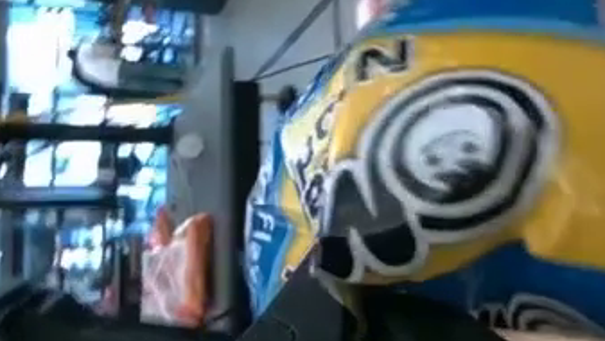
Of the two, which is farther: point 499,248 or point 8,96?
point 8,96

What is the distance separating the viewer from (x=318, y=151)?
9.5 centimetres

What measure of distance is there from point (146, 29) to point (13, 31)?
1.047 meters

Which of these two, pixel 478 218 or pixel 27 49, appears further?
pixel 27 49

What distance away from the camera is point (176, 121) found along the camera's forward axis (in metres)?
1.139

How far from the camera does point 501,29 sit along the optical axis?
0.090m

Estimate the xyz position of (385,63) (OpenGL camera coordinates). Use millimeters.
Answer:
(13, 17, -92)

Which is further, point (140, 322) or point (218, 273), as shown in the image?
point (218, 273)

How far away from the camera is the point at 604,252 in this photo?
0.079 metres

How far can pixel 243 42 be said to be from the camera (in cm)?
469.4

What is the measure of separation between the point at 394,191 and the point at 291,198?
0.028 metres

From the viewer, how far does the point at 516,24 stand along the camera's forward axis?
9.0cm

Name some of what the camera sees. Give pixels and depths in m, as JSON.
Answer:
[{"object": "packet", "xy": [514, 176], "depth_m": 0.080}]

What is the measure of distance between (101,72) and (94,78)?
0.229 feet

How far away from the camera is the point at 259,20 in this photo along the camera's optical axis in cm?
427.6

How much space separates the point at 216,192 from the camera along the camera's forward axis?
810 mm

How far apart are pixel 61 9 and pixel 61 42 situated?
262 mm

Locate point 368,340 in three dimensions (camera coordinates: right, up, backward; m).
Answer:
(0.010, -0.025, -0.085)
